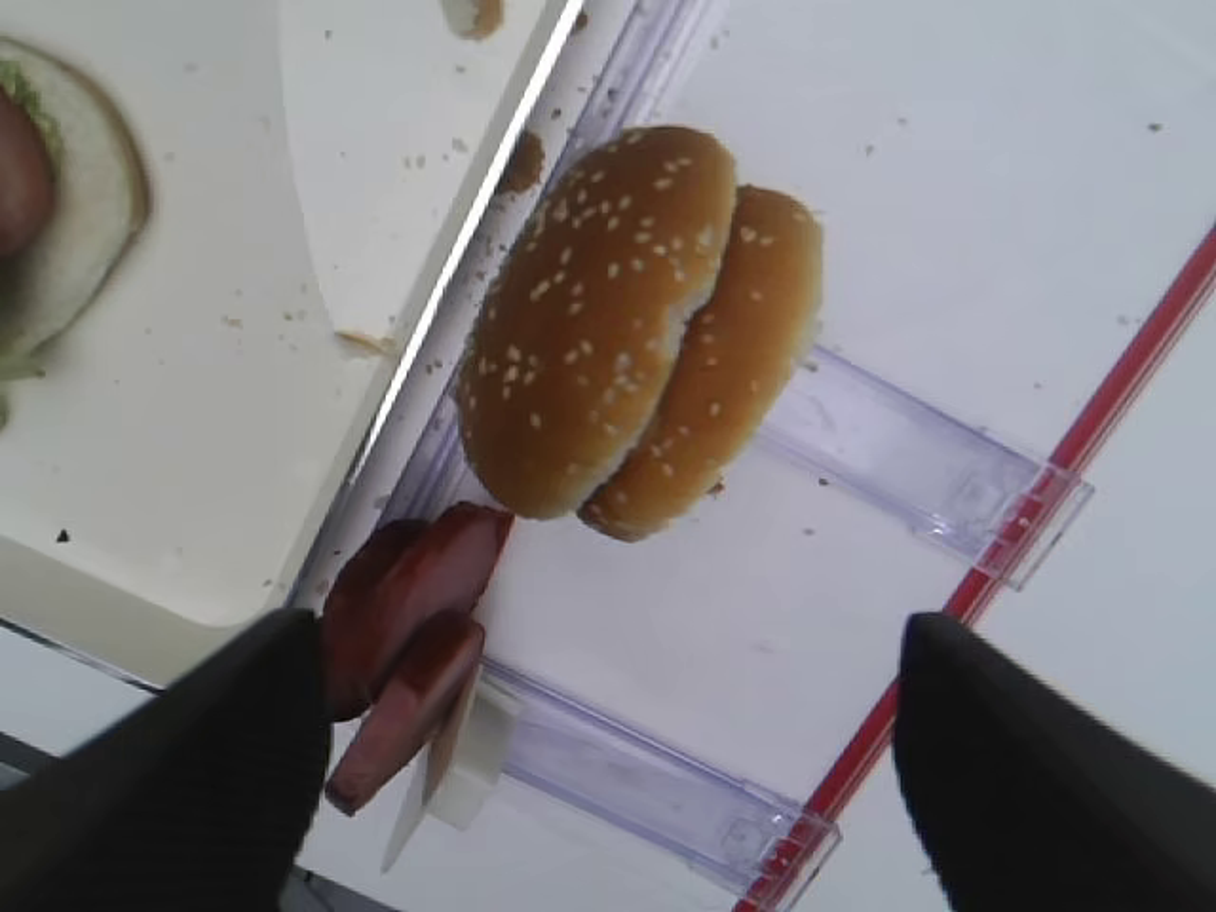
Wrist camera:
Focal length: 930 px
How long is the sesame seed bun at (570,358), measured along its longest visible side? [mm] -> 85 mm
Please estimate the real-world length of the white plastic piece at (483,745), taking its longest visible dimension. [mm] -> 43 mm
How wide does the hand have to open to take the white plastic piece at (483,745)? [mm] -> 15 mm
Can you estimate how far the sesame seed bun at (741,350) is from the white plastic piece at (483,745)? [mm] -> 151 mm
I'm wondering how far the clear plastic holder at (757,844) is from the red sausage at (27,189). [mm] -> 291 mm
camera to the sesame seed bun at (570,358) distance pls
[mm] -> 169 mm
